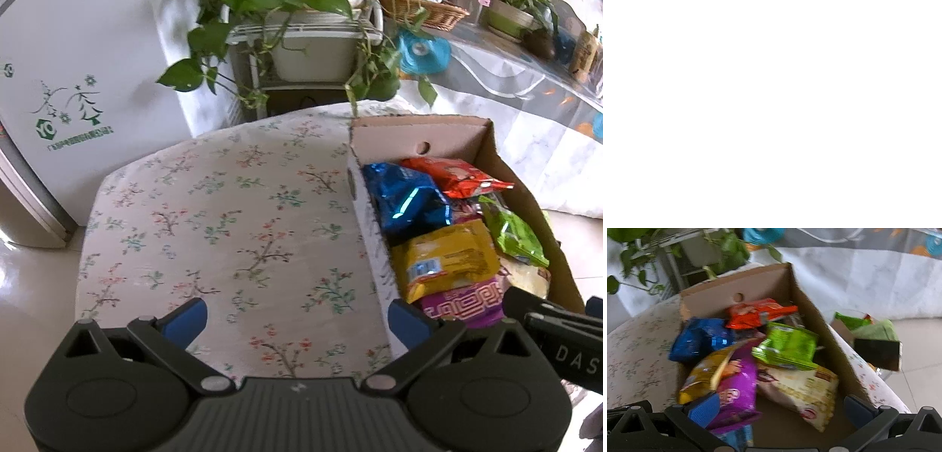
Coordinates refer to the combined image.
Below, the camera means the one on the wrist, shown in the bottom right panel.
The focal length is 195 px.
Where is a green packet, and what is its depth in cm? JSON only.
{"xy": [787, 346], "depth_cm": 21.9}
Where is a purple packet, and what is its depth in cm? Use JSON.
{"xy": [738, 393], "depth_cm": 17.3}
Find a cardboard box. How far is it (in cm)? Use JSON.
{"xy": [808, 306], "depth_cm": 27.7}
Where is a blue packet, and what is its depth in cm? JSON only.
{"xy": [699, 338], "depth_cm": 22.0}
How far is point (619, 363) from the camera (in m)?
0.31
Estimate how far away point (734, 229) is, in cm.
41.3
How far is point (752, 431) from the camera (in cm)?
21.5
